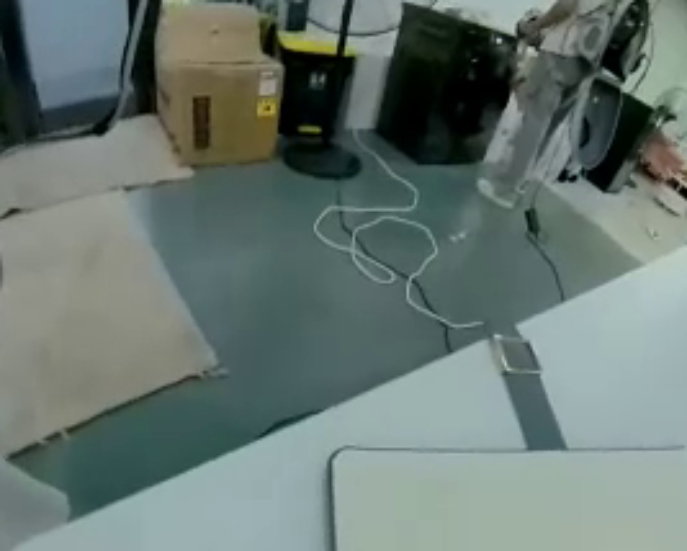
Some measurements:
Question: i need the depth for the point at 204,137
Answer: 1820 millimetres

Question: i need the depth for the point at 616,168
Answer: 3838 millimetres

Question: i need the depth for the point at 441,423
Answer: 168 millimetres

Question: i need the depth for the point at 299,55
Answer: 2073 millimetres

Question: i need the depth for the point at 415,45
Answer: 2254 millimetres

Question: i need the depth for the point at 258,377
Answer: 1073 millimetres

